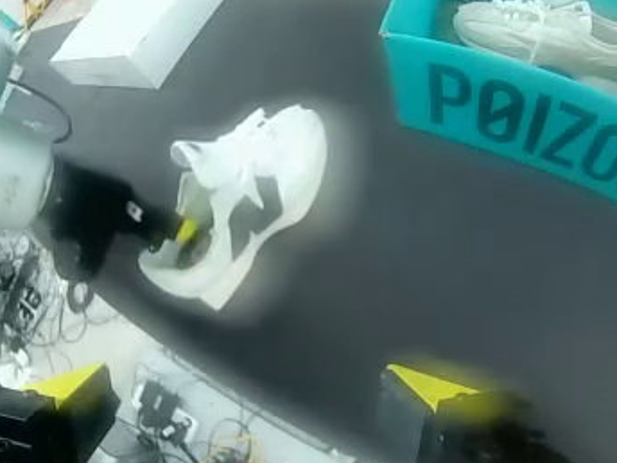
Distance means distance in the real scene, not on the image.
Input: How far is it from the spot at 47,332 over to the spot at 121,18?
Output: 62.7 inches
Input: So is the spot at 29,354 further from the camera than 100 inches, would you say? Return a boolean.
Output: false
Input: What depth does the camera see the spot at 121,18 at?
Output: 25.5 inches
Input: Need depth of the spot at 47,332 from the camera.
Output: 59.8 inches
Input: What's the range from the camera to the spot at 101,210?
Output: 11.4 inches
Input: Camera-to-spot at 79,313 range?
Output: 58.8 inches
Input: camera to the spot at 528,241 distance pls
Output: 15.1 inches
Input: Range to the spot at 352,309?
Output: 16.5 inches
